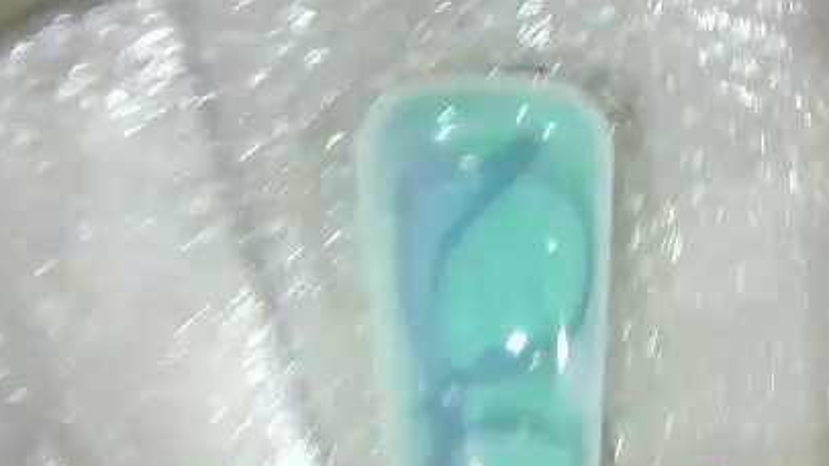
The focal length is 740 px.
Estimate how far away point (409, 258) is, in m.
0.188
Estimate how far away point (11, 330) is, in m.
0.211
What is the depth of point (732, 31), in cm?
17.8
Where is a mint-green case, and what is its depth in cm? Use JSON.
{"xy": [486, 334], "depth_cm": 19.2}
